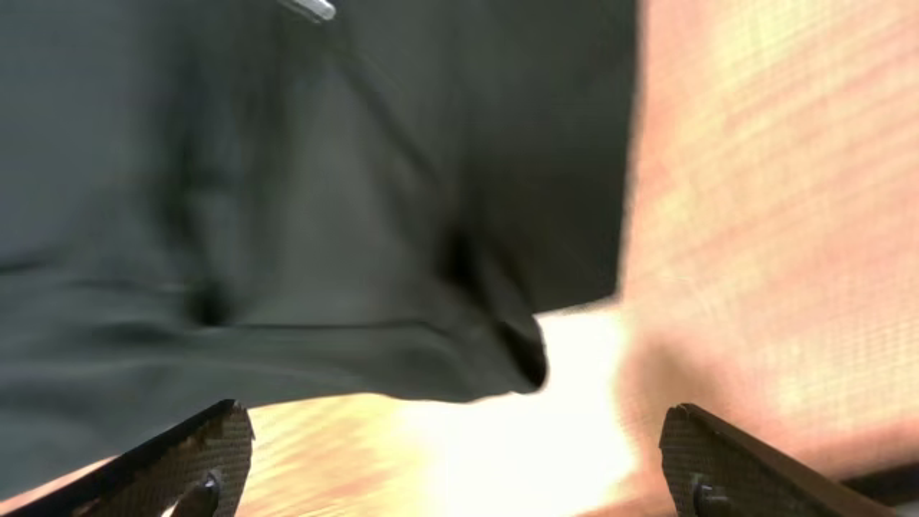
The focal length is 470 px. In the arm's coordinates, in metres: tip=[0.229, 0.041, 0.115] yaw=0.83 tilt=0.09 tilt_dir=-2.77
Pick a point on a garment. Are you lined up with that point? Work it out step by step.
Garment: pixel (310, 196)
Spot straight below the gripper: (479, 231)
Gap right in the picture: about -0.075 m
Gap up in the picture: about 0.014 m
Picture right, in the arm's axes = (cos(yaw), sin(yaw)) = (cos(0.83), sin(0.83)) = (0.675, 0.738)
Picture up, in the arm's axes = (-sin(yaw), cos(yaw)) = (-0.738, 0.675)
Move = gap right * picture right + gap up * picture up = -0.075 * (0.675, 0.738) + 0.014 * (-0.738, 0.675) = (-0.061, -0.046) m
New position = tip + move = (0.229, 0.041) + (-0.061, -0.046) = (0.168, -0.005) m
Distance to move = sqrt((-0.061)^2 + (-0.046)^2) = 0.076 m
Lined up (within 0.02 m)? 0.076 >= 0.02, so no
